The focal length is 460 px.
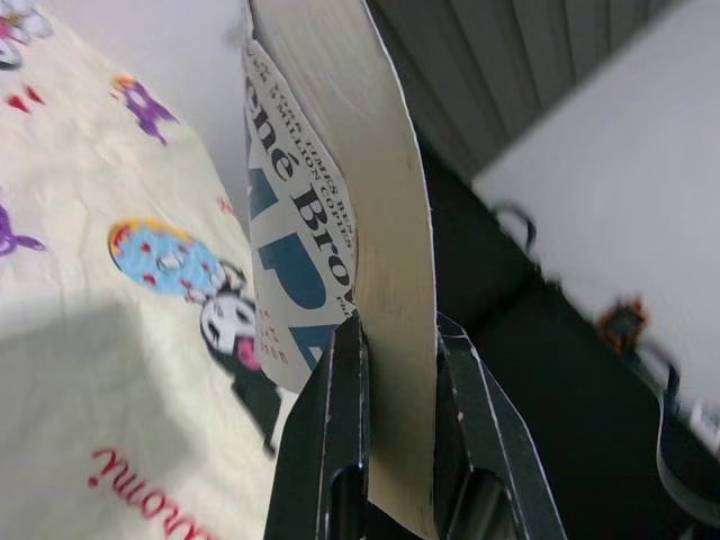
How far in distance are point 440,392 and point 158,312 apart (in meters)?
0.46

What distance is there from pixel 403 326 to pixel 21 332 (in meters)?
0.36

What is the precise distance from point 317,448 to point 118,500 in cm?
31.9

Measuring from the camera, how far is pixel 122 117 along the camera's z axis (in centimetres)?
73.2

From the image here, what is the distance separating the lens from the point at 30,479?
27.6 centimetres

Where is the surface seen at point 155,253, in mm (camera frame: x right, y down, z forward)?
(-249, -17, 550)

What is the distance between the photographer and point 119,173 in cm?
62.4

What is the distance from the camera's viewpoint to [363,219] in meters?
0.09

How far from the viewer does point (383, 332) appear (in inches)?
3.46

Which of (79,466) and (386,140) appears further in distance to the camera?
(79,466)

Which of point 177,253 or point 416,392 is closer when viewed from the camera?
point 416,392

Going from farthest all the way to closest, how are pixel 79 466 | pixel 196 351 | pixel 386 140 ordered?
pixel 196 351 → pixel 79 466 → pixel 386 140

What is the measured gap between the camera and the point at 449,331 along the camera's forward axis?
0.276 feet

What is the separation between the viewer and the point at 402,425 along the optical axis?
0.280ft

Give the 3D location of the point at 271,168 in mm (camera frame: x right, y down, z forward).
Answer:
(-28, -30, 139)

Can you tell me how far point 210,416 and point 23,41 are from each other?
0.59 meters

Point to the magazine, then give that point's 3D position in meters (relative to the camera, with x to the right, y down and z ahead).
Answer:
(327, 214), at (-0.009, -0.014, 0.121)

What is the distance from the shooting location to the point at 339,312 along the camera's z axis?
0.455ft
